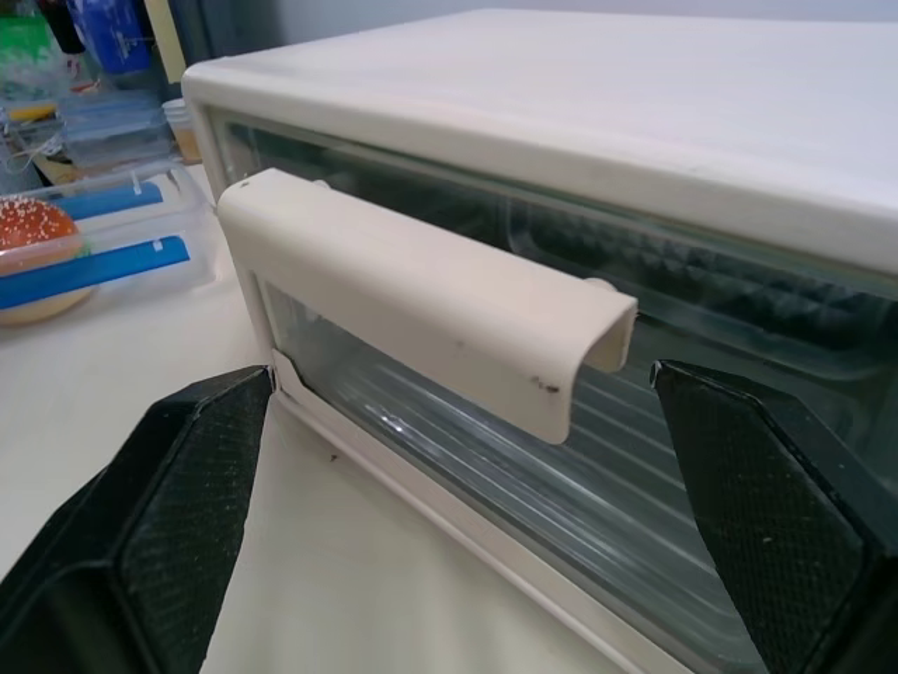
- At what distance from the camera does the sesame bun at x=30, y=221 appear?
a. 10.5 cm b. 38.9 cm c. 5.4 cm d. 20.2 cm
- b. 38.9 cm
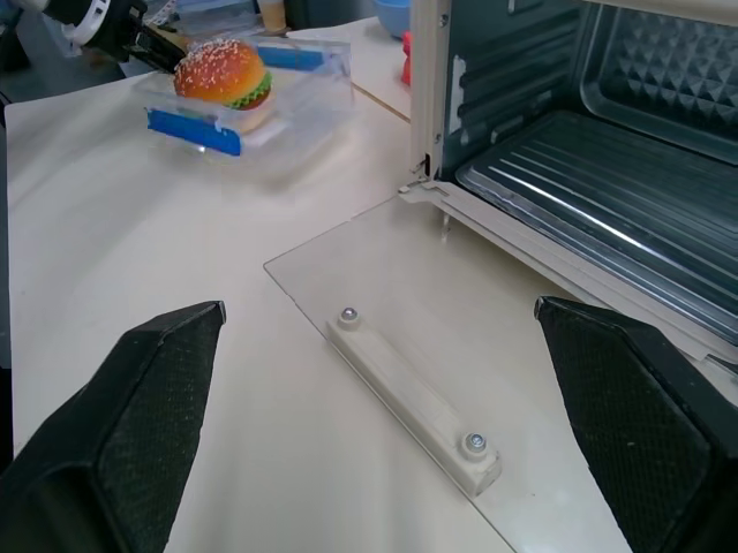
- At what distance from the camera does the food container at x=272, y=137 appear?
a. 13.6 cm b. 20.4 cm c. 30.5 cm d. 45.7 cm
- d. 45.7 cm
